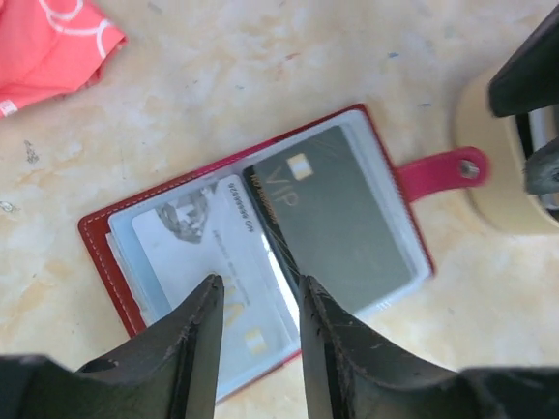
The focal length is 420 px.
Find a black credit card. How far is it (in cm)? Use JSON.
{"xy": [334, 244], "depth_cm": 19.9}
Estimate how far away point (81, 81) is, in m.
0.177
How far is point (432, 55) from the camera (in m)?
0.246
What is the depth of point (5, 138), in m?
0.181
